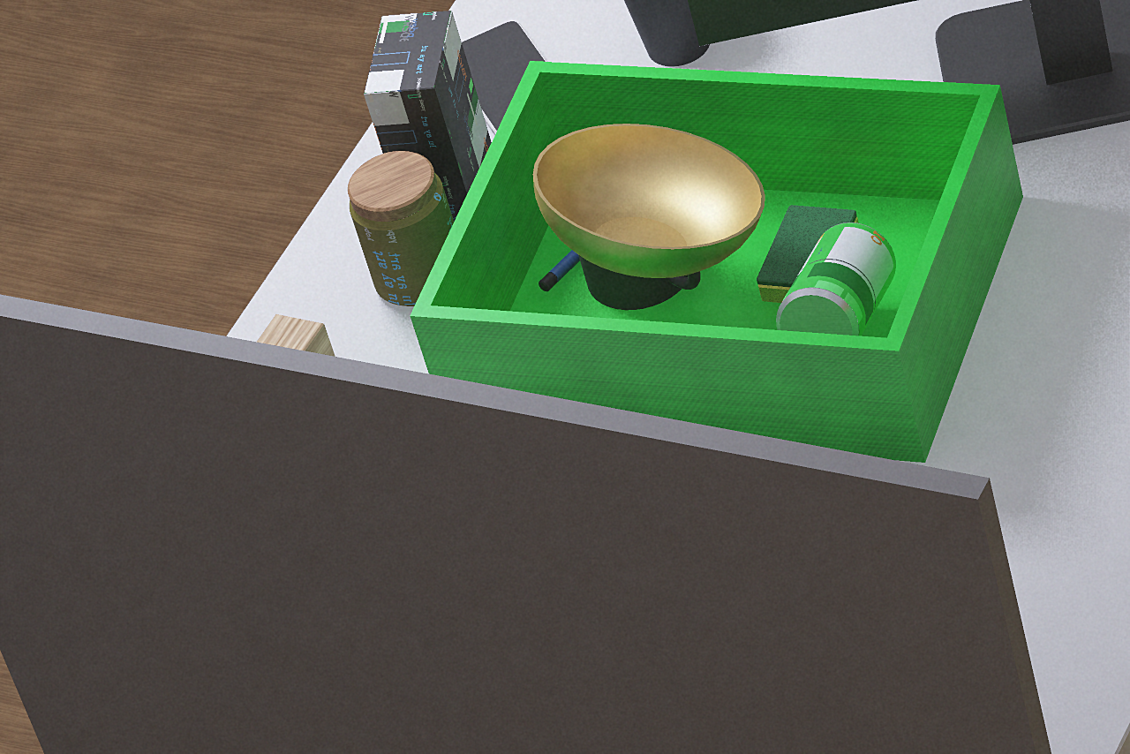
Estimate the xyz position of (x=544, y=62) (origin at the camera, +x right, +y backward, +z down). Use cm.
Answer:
(-1.7, -418.5, -25.6)

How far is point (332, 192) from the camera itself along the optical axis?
4314 millimetres

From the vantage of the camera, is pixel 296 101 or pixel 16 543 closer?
pixel 16 543

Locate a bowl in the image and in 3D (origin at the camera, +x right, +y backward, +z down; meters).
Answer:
(647,199), at (0.066, -4.085, -0.142)

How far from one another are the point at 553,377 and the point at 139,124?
1.760m

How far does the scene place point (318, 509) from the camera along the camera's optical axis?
3.678 meters

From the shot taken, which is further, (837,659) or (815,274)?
(815,274)

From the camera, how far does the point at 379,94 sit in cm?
414.9

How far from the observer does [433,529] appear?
11.915ft

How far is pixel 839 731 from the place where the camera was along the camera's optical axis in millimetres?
3589

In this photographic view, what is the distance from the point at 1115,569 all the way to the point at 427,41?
76.3 centimetres

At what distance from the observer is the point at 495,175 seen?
4106mm

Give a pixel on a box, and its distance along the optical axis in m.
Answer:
(427, 99), 4.147 m

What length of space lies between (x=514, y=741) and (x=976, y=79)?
776 millimetres

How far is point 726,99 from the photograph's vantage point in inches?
162.70

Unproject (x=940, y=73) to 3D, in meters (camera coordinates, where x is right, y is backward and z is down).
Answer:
(0.311, -4.255, -0.251)

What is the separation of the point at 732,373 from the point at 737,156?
8.62 inches

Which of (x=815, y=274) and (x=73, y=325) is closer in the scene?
(x=73, y=325)

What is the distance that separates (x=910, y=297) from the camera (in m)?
3.890
